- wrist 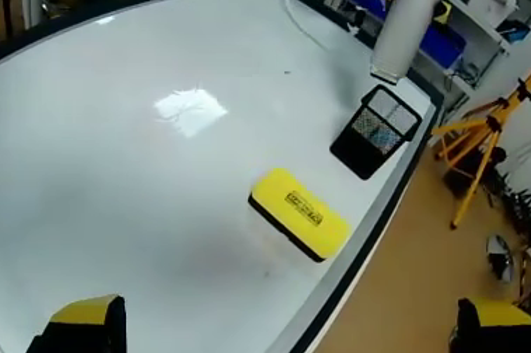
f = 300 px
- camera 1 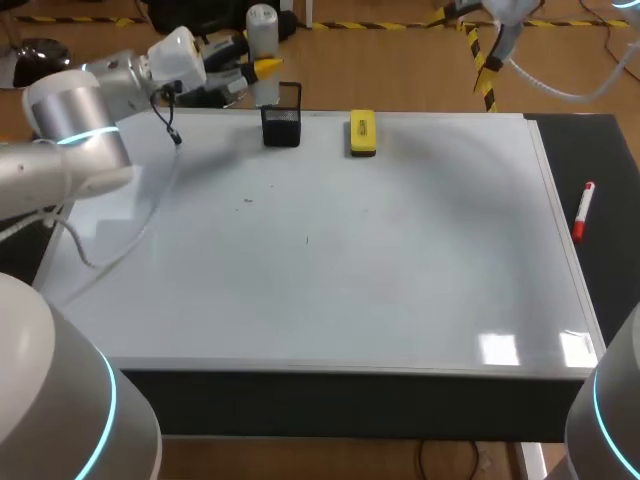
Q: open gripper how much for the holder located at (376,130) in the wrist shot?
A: Edge to edge, the holder located at (376,130) in the wrist shot spans 71 millimeters.
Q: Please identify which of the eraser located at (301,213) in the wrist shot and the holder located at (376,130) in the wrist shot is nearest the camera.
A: Comparing how far the eraser located at (301,213) in the wrist shot and the holder located at (376,130) in the wrist shot are from the camera, the nearer is the eraser.
